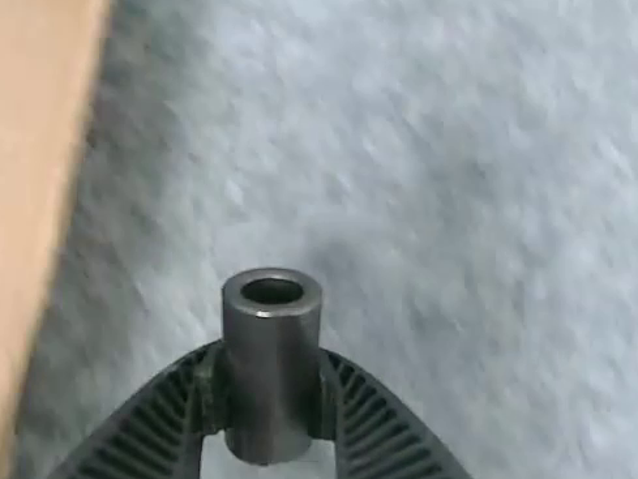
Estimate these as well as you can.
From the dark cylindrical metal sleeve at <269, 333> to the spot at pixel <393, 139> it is 10 cm.
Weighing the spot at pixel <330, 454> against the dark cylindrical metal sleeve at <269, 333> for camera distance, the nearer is the dark cylindrical metal sleeve at <269, 333>.
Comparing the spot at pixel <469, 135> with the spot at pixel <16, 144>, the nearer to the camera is the spot at pixel <16, 144>.
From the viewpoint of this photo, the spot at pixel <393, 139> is 18 cm away.
